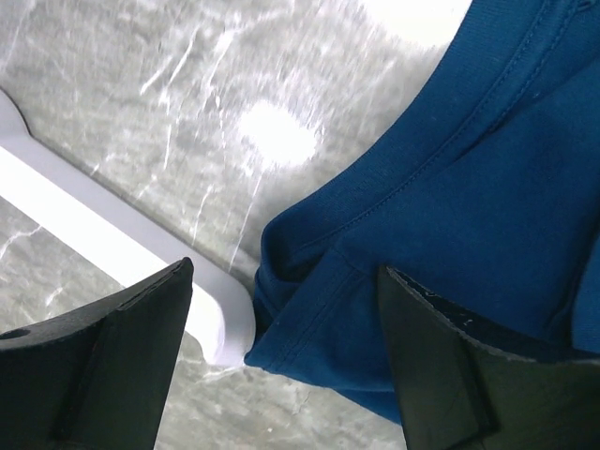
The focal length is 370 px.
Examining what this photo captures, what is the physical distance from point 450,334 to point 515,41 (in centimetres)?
9.0

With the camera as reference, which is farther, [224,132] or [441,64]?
[224,132]

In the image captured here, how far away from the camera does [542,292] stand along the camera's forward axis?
0.128m

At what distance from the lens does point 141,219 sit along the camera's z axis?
182 millimetres

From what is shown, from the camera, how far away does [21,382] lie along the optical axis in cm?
5.8

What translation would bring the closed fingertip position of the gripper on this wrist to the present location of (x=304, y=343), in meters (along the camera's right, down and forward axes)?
(0.008, 0.031, 0.005)

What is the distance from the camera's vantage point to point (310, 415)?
0.198 meters

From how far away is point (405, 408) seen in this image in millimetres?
110

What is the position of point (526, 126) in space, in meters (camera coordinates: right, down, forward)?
(0.071, -0.032, 0.114)

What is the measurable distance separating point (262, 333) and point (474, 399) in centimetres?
11.8

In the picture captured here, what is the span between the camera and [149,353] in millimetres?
107

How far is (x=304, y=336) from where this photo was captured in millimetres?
154

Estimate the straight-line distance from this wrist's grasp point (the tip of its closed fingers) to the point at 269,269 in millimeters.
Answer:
11

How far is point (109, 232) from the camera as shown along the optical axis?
0.568 feet

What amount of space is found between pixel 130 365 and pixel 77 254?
152mm

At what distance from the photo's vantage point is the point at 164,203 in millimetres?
180

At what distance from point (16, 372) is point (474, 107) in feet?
0.438

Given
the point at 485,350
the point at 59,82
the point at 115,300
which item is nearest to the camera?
the point at 485,350

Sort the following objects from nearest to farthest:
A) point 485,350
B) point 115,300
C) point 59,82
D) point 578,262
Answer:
point 485,350 → point 115,300 → point 578,262 → point 59,82

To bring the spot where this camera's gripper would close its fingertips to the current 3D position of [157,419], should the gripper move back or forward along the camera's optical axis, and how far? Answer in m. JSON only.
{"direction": "back", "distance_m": 0.035}

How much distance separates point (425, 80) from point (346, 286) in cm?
8.1

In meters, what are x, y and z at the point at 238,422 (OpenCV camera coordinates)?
(-0.037, 0.119, 0.222)

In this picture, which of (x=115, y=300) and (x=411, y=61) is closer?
(x=115, y=300)

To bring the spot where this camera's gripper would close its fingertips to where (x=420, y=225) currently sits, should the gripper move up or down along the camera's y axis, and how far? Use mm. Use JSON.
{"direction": "up", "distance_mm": 18}

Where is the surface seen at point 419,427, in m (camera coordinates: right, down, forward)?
(0.032, 0.053, 0.097)

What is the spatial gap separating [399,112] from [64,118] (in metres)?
0.164
